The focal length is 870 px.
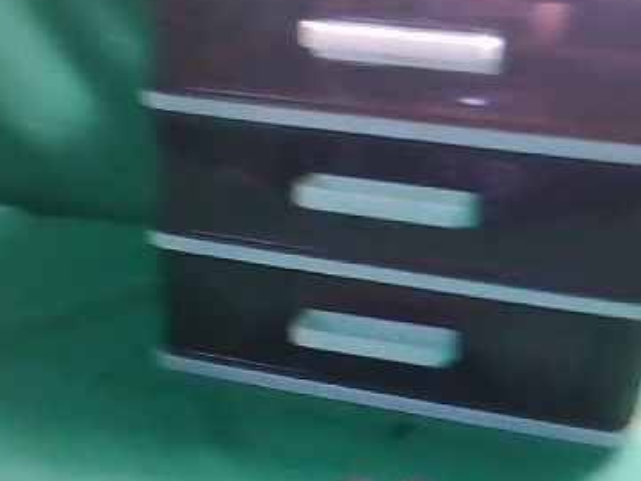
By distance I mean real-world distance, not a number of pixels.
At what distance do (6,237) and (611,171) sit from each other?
1.687 ft

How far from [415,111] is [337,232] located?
0.276 feet

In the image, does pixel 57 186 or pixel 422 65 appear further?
pixel 57 186

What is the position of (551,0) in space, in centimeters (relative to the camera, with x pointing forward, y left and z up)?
(41.3, -10.9, 11.3)

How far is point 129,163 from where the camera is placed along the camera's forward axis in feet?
2.507

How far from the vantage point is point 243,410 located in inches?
20.56

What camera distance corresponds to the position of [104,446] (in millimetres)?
490

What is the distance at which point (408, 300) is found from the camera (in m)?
0.494

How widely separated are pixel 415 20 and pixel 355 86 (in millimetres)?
47

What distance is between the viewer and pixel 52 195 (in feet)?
2.620

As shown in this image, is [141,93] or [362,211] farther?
[141,93]

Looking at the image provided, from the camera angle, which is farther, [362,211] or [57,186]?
[57,186]

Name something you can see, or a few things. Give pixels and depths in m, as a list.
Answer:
- white bar handle (399, 48): 0.445 m

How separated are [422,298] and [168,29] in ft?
0.663

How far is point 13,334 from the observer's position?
60.2 cm

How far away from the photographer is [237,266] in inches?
20.56

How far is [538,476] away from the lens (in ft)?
1.529

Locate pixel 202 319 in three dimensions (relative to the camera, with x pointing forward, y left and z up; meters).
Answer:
(0.546, 0.073, -0.049)
